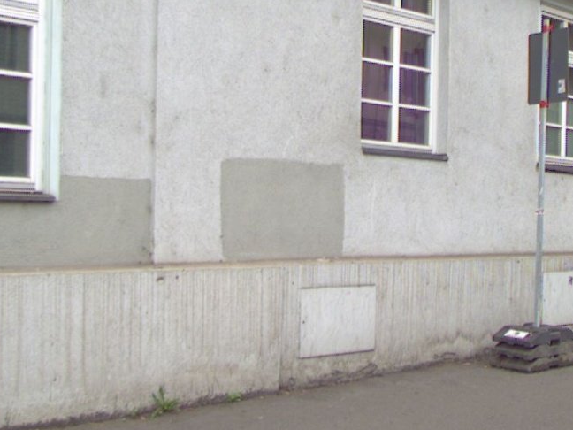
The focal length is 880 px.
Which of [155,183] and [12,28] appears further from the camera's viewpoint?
[155,183]

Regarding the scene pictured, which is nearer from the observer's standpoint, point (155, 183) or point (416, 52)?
point (155, 183)

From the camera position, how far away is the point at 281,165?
6707 millimetres

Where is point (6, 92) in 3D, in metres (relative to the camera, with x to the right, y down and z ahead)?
(-1.76, -0.74, 5.54)

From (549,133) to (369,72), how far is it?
2.52 meters

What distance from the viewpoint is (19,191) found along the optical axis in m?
5.43

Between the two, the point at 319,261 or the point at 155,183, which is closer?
the point at 155,183

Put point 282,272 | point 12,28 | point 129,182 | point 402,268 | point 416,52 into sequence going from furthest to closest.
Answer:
point 416,52 → point 402,268 → point 282,272 → point 129,182 → point 12,28

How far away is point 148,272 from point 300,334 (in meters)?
1.44

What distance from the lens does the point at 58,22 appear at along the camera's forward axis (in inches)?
222

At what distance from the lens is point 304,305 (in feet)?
22.2

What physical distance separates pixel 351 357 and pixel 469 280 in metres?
1.58

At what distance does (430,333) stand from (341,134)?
1881 millimetres

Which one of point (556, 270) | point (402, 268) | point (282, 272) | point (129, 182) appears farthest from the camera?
point (556, 270)

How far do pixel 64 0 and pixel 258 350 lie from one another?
2687 millimetres

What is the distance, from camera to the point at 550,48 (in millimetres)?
7857

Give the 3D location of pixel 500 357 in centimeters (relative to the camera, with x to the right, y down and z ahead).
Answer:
(191, 122, 783)

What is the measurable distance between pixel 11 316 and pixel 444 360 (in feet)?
13.2

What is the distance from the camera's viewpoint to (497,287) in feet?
27.2

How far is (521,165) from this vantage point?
28.6 feet

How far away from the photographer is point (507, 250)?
27.7 feet

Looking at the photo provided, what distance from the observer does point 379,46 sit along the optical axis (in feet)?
26.0

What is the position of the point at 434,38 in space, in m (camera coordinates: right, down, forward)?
(1.35, -1.55, 8.03)
